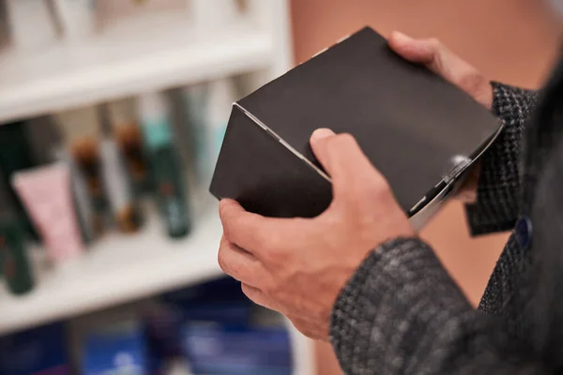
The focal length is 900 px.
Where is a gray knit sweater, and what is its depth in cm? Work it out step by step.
Pixel: (516, 291)
Edge pixels: (398, 372), (561, 74)
Apparent size = √((561 − 398)² + (372 − 74)²) = 340 px
True size ≈ 20.8 cm
Depth = focal length × true size / apparent size = 900 × 20.8 / 340 = 55.1 cm
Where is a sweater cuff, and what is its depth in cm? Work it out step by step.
Pixel: (501, 164)
Edge pixels: (488, 232), (516, 87)
Apparent size = √((516 − 488)² + (232 − 87)²) = 148 px
True size ≈ 11.7 cm
Depth = focal length × true size / apparent size = 900 × 11.7 / 148 = 71.1 cm
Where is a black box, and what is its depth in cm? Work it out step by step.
Pixel: (357, 107)
Edge pixels: (221, 149), (489, 112)
Apparent size = √((489 − 221)² + (149 − 112)²) = 271 px
True size ≈ 19.1 cm
Depth = focal length × true size / apparent size = 900 × 19.1 / 271 = 63.4 cm
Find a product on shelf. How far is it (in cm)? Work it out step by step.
Pixel: (164, 164)
Edge pixels: (149, 93), (181, 235)
Apparent size = √((181 − 149)² + (235 − 93)²) = 146 px
True size ≈ 15.0 cm
Depth = focal length × true size / apparent size = 900 × 15.0 / 146 = 92.5 cm
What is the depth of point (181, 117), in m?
1.005
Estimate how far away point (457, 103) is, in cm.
64.4
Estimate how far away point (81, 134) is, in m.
0.955
